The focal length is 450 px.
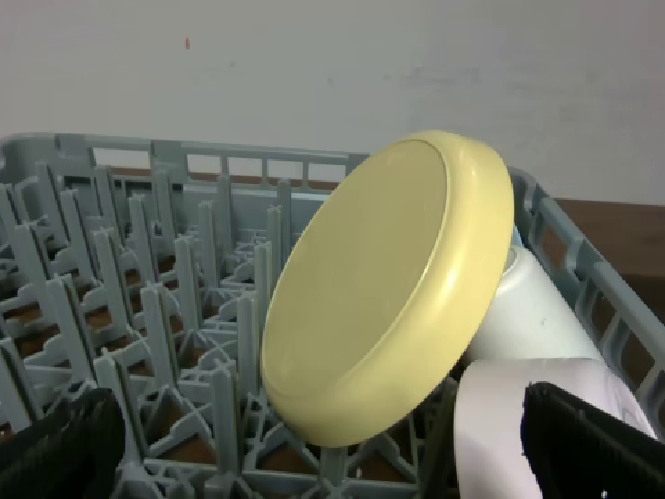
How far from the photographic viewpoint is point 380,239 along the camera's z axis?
22.1cm

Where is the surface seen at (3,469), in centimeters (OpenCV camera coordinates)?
(-4.3, 2.9, 5.7)

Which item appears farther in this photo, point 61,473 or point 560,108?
point 560,108

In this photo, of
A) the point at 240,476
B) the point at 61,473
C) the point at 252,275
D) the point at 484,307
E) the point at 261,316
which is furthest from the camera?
the point at 252,275

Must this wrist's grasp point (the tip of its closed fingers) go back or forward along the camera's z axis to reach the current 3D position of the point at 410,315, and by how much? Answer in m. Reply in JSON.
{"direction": "forward", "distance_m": 0.077}

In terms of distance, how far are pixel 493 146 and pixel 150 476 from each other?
530 millimetres

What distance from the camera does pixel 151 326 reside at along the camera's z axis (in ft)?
0.832

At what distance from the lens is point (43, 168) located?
38.2cm

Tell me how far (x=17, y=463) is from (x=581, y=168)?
2.196ft

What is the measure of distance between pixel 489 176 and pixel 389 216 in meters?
0.051

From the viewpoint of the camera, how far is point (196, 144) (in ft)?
1.389

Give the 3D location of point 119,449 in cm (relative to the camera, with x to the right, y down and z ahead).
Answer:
(-4.4, 4.2, 9.2)

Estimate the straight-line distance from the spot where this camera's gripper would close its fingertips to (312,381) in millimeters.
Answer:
113

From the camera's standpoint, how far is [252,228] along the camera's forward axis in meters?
0.452

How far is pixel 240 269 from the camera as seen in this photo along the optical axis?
15.30 inches

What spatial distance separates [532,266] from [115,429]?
21.9 cm

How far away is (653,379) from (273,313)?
0.205 m

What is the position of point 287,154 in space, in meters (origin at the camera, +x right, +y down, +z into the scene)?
(-0.043, -0.089, 0.420)

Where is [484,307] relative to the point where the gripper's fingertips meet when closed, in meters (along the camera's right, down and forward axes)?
(0.060, -0.013, 0.073)

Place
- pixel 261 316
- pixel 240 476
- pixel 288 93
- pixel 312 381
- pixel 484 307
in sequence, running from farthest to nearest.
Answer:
1. pixel 288 93
2. pixel 261 316
3. pixel 240 476
4. pixel 312 381
5. pixel 484 307

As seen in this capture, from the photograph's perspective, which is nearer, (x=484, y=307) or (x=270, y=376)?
(x=484, y=307)

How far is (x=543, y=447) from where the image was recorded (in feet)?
0.279

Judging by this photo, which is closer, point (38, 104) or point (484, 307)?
point (484, 307)

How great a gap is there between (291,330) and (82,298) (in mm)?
211

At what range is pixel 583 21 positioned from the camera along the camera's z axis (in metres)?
0.515

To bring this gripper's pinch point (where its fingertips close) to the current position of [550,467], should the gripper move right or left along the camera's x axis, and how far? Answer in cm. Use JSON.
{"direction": "right", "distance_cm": 4.4}

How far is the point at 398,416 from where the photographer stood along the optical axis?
17.7 cm
